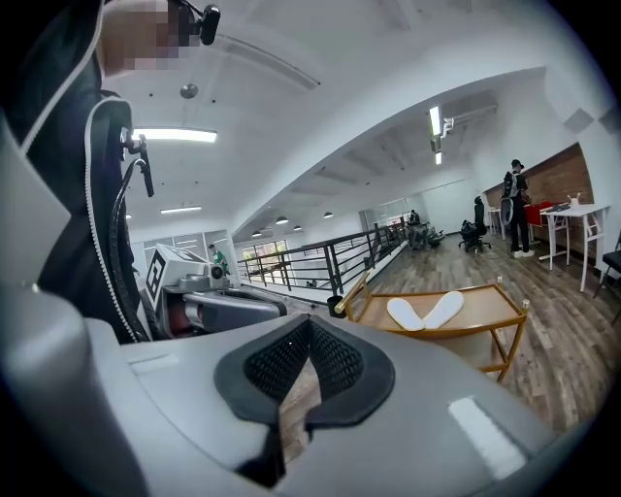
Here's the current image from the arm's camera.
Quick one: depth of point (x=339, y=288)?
approximately 2.34 m
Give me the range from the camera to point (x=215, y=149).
approximately 2.70 m
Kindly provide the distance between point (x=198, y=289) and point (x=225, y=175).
approximately 4.87 m
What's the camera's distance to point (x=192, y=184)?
approximately 3.68 m
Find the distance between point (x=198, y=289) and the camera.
approximately 0.14 m
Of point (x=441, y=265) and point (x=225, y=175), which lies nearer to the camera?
point (x=441, y=265)
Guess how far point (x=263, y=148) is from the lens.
approximately 3.08 m
